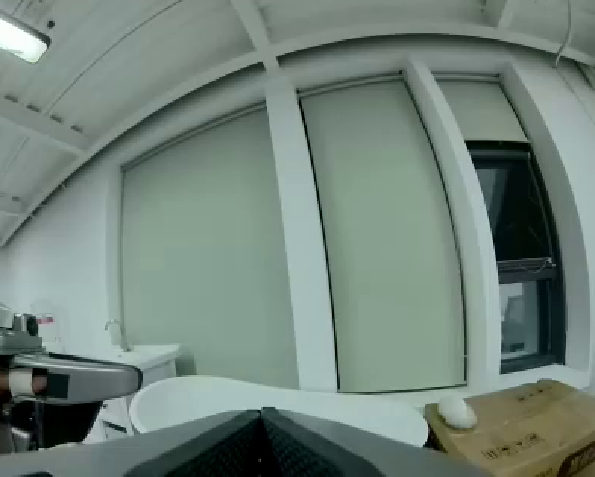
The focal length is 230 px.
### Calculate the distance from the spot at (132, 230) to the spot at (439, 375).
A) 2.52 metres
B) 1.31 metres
A

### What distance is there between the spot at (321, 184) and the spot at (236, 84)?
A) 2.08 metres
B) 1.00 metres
B

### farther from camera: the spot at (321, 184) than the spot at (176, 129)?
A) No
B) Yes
A

